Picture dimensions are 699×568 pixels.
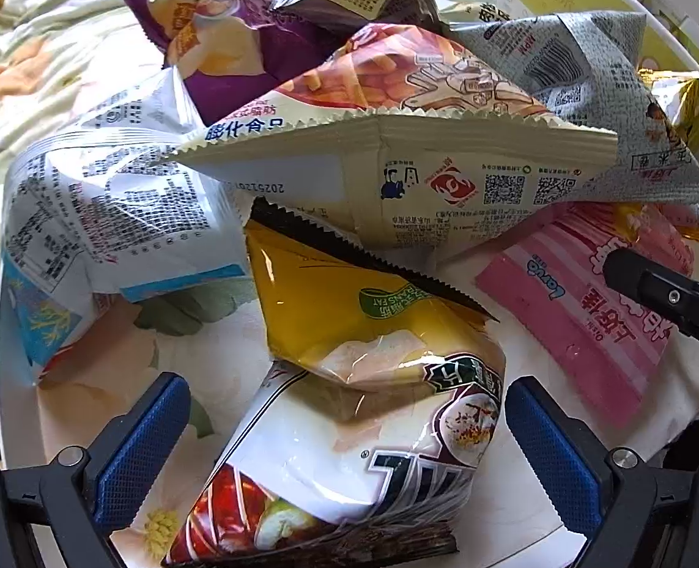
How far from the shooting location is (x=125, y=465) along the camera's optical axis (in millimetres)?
70

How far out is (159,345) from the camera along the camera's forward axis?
14.8cm

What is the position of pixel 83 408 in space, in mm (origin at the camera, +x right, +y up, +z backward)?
(-119, -57, -131)

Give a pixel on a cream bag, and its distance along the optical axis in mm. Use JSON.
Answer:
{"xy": [411, 165], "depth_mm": 91}

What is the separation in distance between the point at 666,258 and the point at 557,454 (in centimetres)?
13.3

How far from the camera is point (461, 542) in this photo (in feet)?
0.431

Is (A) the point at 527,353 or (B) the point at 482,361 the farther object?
(A) the point at 527,353

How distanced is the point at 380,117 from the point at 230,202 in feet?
0.172

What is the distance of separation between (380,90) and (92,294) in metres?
0.110

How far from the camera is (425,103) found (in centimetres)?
8.3

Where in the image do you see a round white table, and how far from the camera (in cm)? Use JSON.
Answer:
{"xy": [521, 515], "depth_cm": 13.9}

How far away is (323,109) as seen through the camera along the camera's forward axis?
86 mm

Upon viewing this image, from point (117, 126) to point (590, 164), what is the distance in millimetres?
147

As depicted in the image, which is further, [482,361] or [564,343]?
[564,343]

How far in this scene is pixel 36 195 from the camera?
0.086 m

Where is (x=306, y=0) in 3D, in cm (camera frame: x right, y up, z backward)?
(-2.0, 13.2, -13.9)

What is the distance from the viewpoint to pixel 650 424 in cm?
16.3

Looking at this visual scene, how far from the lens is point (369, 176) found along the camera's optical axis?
0.314 feet

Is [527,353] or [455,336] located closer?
[455,336]

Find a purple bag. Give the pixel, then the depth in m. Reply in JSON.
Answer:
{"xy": [233, 43], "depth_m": 0.146}
